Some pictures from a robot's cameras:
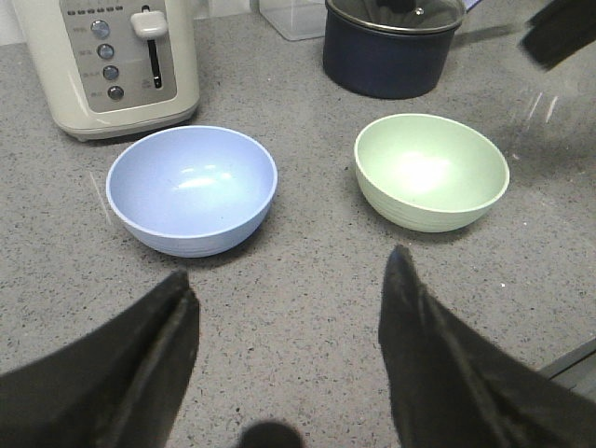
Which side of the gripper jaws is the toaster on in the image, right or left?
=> left
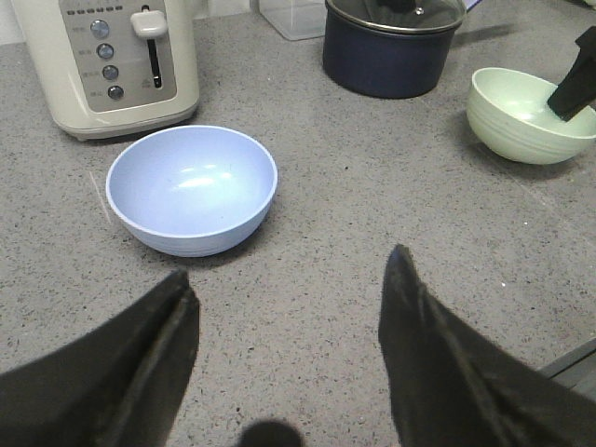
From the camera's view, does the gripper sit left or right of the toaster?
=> right
